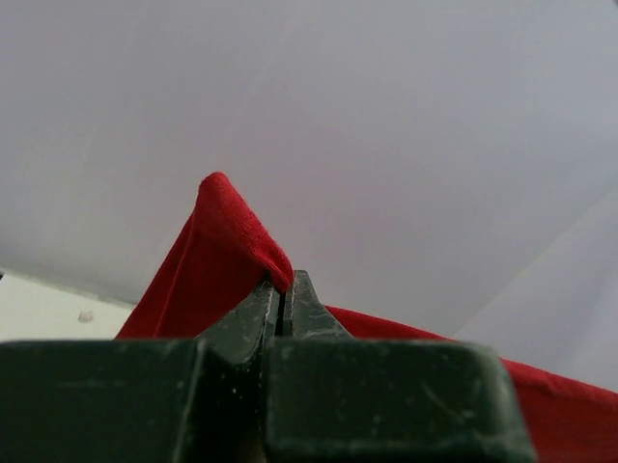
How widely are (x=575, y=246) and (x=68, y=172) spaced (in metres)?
1.105

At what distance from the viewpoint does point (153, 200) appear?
0.704m

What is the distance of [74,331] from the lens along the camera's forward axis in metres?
0.667

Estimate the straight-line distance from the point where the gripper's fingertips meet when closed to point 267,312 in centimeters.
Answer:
5.1

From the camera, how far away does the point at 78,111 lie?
591mm

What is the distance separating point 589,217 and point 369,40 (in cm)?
71.2

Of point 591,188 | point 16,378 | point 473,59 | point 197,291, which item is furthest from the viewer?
point 591,188

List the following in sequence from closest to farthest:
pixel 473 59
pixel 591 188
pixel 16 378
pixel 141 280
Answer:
pixel 16 378
pixel 473 59
pixel 141 280
pixel 591 188

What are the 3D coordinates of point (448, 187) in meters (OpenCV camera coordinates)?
(0.312, -0.101, 0.804)

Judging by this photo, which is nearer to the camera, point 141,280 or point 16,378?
point 16,378

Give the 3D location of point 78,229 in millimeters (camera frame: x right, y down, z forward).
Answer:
(-419, -11, 706)

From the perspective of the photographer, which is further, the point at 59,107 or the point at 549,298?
the point at 549,298

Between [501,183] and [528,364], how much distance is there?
0.435 m

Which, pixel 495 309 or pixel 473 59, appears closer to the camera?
pixel 473 59

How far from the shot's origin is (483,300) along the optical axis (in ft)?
3.383

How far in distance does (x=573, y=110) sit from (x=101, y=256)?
0.987m

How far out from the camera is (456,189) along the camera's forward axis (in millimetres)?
809

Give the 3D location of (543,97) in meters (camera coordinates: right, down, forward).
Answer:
(0.467, -0.266, 0.726)

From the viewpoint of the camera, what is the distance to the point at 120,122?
614 mm

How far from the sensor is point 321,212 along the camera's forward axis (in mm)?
785

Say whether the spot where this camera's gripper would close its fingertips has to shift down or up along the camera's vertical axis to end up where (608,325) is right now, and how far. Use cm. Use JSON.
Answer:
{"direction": "down", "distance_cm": 17.5}

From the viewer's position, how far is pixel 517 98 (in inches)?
28.23

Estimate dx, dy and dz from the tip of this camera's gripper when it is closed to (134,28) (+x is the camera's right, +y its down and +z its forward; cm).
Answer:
(-23.7, -31.6, 39.3)

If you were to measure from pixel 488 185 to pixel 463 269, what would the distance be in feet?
0.770

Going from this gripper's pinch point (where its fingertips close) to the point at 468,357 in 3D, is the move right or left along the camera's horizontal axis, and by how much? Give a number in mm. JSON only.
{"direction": "right", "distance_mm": 20}

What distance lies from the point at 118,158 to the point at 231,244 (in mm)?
602

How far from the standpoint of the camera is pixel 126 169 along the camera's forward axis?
659 millimetres
